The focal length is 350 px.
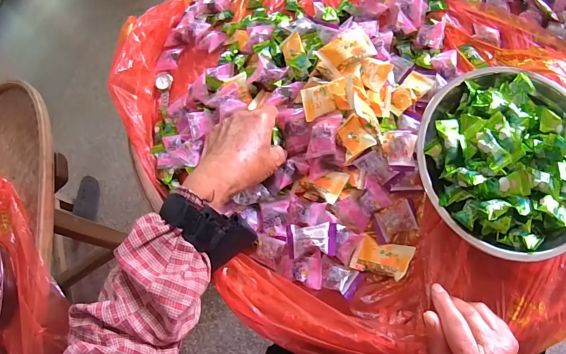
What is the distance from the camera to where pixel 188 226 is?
286 mm

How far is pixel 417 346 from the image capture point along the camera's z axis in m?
0.283

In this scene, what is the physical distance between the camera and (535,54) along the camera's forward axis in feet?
1.245

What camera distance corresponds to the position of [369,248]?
0.362 m

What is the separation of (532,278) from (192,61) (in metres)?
0.548

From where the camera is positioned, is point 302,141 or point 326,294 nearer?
point 326,294

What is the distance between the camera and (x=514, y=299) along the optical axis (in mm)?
277

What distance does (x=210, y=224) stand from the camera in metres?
0.294

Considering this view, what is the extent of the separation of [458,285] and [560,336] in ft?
0.441

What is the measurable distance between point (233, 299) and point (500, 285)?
0.274 metres

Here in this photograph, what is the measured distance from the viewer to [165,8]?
538mm

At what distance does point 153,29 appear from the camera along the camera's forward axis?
1.699 feet

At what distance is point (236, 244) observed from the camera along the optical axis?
351mm

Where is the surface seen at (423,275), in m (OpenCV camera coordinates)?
(0.144, 0.101, 0.335)

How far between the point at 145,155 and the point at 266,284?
25.1cm

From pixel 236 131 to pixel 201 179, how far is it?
0.219 feet

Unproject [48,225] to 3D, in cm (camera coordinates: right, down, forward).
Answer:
(-42.6, 7.5, 53.1)

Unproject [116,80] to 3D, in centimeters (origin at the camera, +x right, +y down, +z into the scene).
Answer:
(-24.8, -14.5, 46.9)

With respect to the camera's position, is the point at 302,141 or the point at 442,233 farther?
the point at 302,141

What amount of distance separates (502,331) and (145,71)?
56.9 centimetres
